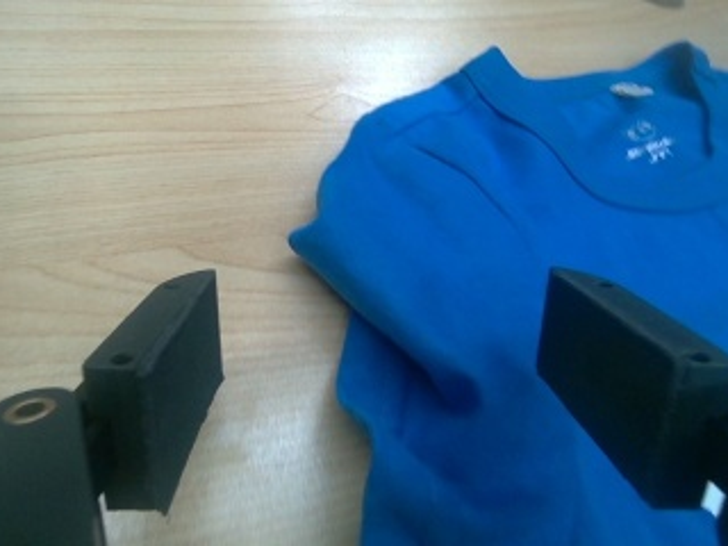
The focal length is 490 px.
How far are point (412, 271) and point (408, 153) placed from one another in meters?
0.06

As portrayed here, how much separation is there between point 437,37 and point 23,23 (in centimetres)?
16.6

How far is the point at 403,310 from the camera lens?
0.376 ft

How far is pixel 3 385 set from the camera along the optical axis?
0.334ft

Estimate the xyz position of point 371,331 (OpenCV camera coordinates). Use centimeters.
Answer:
(0.2, 1.4, 11.8)

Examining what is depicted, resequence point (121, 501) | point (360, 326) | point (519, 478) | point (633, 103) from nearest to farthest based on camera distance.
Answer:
point (121, 501) → point (519, 478) → point (360, 326) → point (633, 103)

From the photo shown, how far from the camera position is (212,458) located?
10.7 centimetres

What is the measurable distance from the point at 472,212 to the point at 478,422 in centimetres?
7.8

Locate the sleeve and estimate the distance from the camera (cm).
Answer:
(358, 244), 12.7 cm

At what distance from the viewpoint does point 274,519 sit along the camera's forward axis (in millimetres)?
104

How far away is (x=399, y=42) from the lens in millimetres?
215

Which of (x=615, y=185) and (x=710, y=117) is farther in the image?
(x=710, y=117)

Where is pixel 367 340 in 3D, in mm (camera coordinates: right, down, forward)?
(1, 16, 116)

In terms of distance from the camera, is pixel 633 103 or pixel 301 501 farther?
pixel 633 103

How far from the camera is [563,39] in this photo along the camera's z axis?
254 mm

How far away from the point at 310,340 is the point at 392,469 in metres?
0.04

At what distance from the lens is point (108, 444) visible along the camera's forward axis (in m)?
0.06

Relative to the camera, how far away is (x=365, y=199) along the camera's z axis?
0.483ft
